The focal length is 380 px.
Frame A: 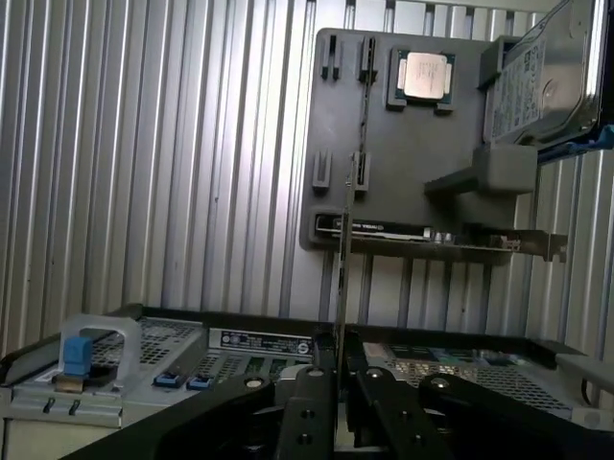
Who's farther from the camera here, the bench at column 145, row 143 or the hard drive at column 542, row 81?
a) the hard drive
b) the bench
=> b
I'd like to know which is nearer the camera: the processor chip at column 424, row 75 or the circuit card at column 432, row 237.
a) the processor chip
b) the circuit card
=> b
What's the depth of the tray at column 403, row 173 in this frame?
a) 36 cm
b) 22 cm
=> a
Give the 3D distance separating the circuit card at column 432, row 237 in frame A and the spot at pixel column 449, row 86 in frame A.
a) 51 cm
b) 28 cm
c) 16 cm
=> c
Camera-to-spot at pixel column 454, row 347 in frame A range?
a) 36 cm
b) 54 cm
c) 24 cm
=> a
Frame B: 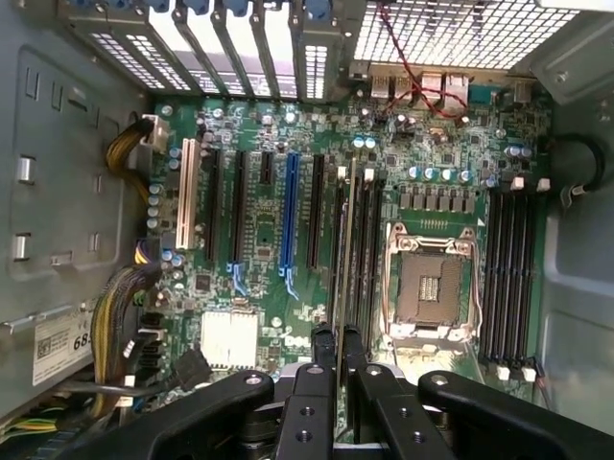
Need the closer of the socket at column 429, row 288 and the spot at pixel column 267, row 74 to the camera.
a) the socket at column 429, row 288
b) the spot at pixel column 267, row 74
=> b
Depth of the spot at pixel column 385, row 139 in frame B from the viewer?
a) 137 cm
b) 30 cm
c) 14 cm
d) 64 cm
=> b
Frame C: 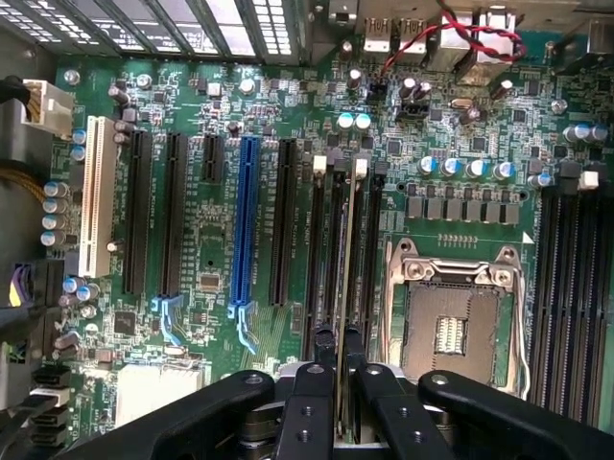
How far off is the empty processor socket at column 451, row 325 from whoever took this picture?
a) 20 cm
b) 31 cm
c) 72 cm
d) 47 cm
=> a
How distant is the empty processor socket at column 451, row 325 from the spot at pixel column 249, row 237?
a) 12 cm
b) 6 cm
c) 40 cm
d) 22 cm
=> a
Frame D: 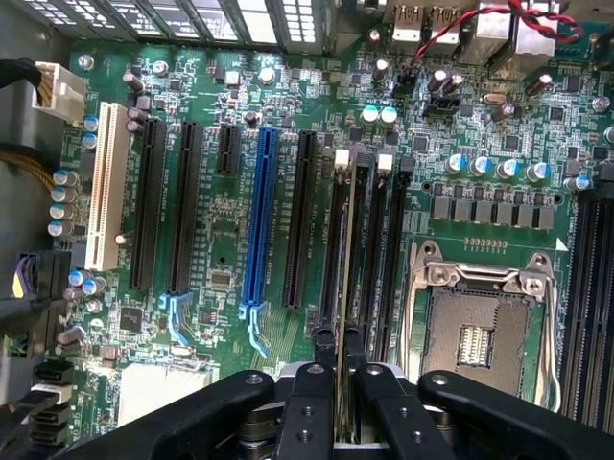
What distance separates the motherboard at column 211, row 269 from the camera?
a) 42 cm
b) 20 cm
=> b
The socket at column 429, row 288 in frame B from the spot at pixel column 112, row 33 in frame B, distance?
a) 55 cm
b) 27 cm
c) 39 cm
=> b
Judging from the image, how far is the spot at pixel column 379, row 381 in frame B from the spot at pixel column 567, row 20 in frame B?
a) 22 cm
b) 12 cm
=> a
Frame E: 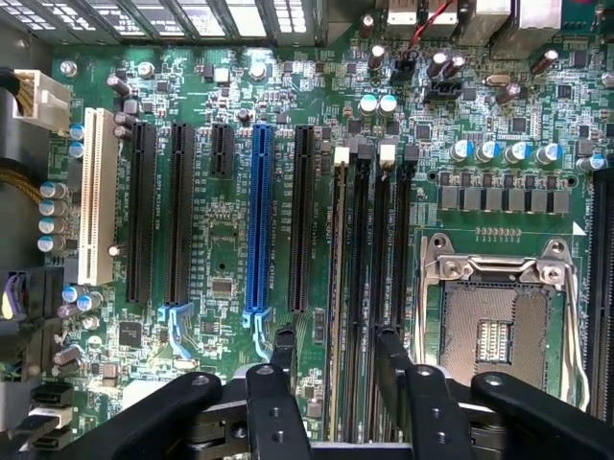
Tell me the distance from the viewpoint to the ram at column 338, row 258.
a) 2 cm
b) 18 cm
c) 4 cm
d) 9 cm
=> b
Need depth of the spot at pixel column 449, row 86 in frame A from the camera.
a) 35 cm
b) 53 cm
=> a
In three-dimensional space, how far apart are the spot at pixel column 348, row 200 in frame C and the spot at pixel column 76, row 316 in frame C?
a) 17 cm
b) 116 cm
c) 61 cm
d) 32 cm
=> a
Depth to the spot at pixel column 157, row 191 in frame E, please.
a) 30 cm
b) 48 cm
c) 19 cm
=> c
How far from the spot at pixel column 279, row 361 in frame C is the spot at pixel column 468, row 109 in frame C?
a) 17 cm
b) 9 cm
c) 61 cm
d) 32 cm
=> a
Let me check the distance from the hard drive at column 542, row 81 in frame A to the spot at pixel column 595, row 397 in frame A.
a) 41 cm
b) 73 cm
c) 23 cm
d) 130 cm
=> c
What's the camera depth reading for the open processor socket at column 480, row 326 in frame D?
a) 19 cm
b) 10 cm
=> a
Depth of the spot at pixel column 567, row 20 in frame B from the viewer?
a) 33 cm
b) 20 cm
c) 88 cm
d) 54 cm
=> b
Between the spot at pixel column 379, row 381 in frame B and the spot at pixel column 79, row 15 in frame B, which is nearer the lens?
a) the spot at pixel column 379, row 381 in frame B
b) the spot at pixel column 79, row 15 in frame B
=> a
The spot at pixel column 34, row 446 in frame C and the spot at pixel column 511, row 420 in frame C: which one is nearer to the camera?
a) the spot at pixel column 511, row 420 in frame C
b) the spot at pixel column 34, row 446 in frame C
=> a
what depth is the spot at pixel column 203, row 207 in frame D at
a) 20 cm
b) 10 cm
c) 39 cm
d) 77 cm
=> a
